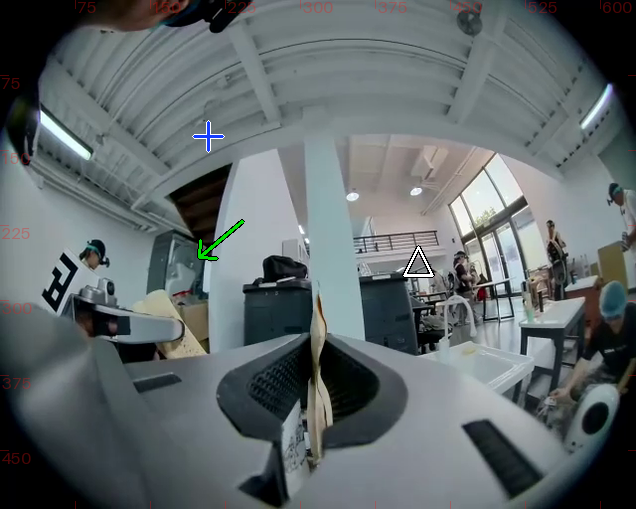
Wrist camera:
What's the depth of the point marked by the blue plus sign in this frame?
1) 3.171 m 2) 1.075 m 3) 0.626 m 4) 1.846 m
2)
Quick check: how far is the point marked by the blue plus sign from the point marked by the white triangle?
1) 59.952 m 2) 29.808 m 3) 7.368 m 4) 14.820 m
3)
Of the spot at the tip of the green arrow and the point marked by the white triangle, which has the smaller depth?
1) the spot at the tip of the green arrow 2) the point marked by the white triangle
1)
